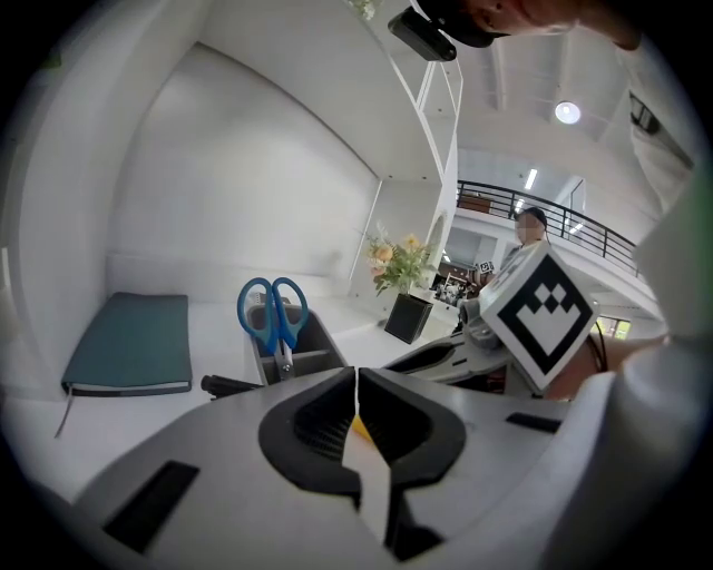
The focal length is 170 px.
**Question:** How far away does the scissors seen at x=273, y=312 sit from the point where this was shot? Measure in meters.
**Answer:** 0.154

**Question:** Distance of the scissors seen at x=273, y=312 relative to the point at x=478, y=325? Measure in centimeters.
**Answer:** 18.3

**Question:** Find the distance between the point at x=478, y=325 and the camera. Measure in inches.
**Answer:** 4.5

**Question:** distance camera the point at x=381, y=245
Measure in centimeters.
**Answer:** 38.0

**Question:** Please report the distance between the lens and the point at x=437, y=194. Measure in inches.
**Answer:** 19.3

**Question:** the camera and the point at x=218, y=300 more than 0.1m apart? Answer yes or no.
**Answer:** Yes.

